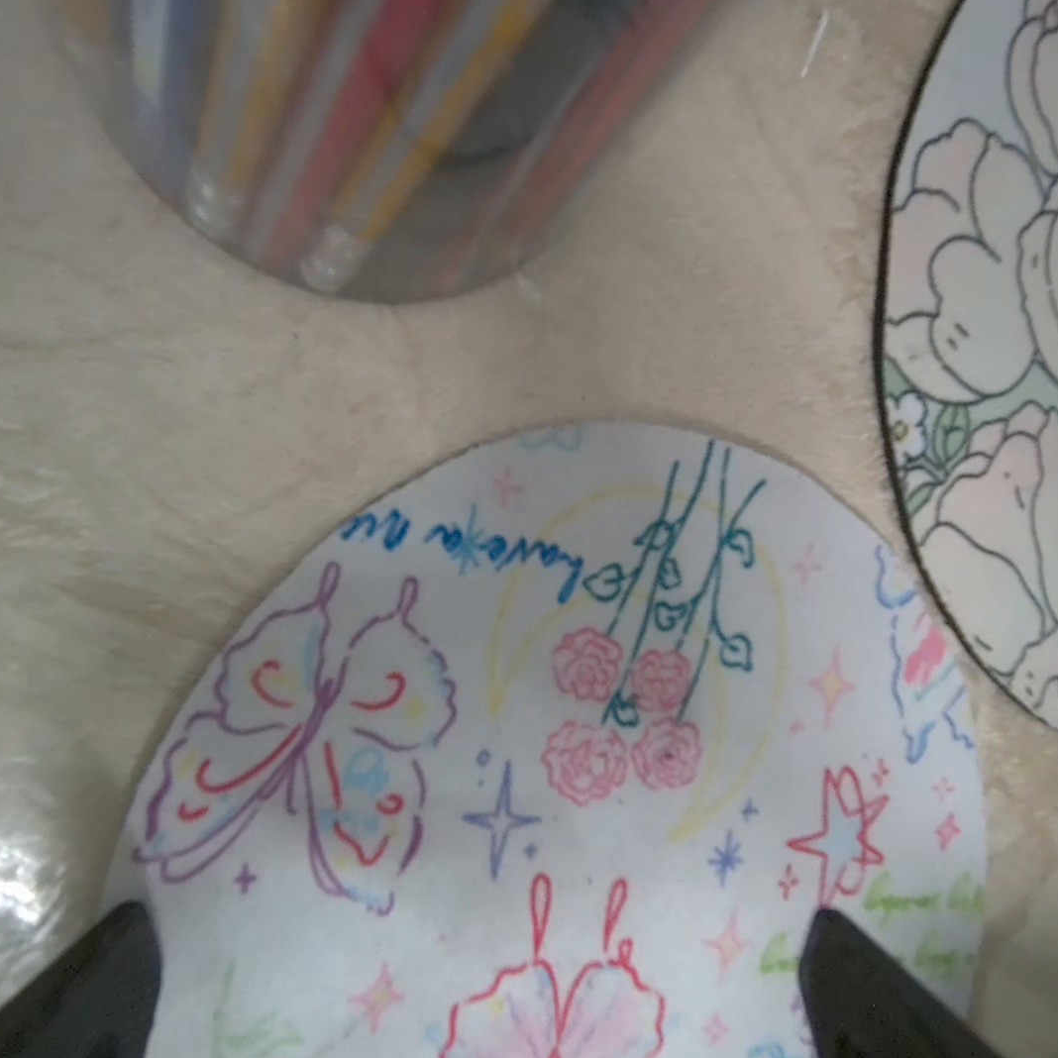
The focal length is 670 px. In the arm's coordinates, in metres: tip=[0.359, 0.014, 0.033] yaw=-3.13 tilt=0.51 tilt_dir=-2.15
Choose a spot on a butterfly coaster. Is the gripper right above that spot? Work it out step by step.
Butterfly coaster: pixel (554, 793)
Spot straight below the gripper: (472, 895)
Offset right in the picture ~ 0.014 m
Offset up in the picture ~ 0.015 m
Picture right, in the arm's axes = (cos(yaw), sin(yaw)) = (cos(-3.13), sin(-3.13)) = (-1.000, -0.012)
Picture up, in the arm's axes = (-sin(yaw), cos(yaw)) = (0.012, -1.000)
Move = offset right * picture right + offset up * picture up = 0.014 * (-1.000, -0.012) + 0.015 * (0.012, -1.000) = (-0.014, -0.015) m
Target = tip + move = (0.359, 0.014) + (-0.014, -0.015) = (0.345, -0.001) m
Distance to move = sqrt((-0.014)**2 + (-0.015)**2) = 0.021 m
Lined up (within 0.02 m)? 0.021 >= 0.02, so no
